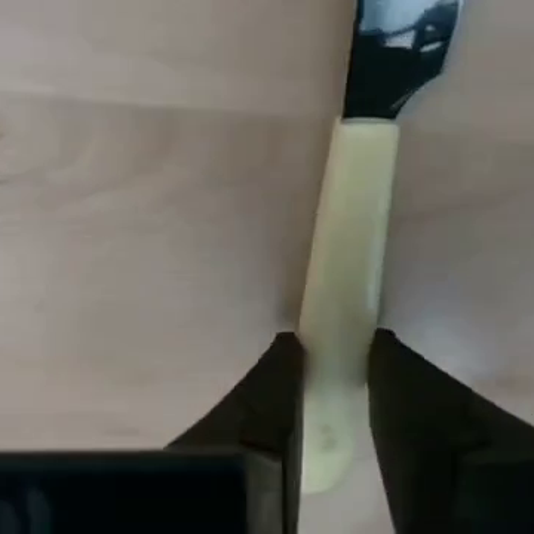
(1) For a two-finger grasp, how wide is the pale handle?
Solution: 16 millimeters, roughly.
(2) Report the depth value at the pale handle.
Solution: Somewhere near 94 millimeters.
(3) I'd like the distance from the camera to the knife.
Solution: Maybe 70 millimeters.
